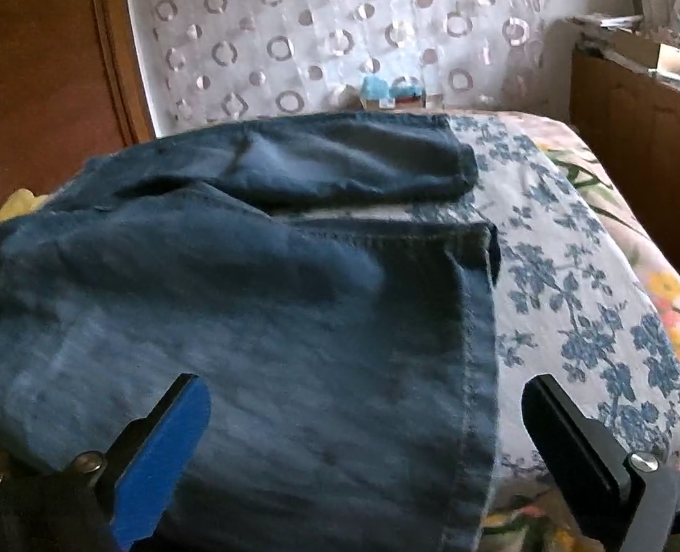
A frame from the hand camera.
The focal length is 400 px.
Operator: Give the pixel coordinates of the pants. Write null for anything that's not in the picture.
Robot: column 253, row 320
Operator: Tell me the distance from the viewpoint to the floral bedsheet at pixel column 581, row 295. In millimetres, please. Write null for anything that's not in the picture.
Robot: 125 mm
